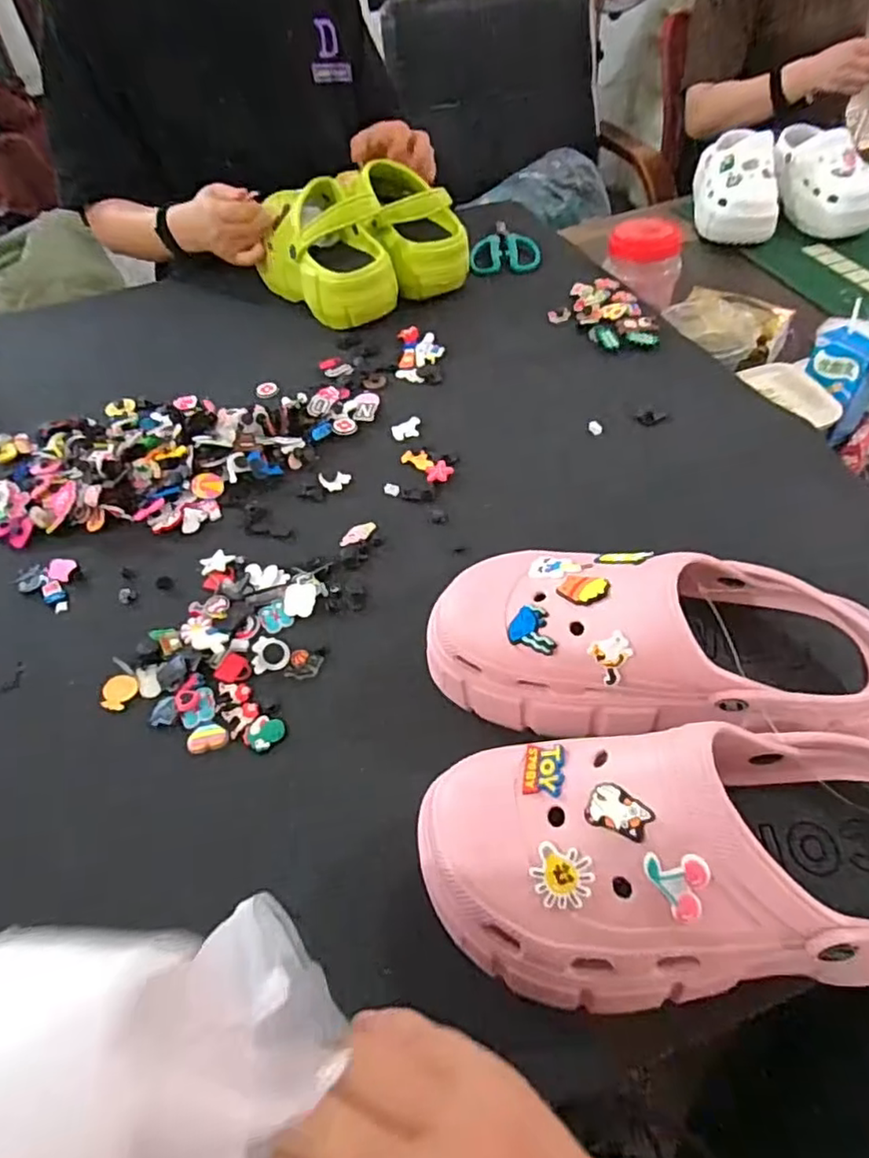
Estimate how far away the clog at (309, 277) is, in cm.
74.0
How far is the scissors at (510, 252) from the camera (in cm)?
82.7
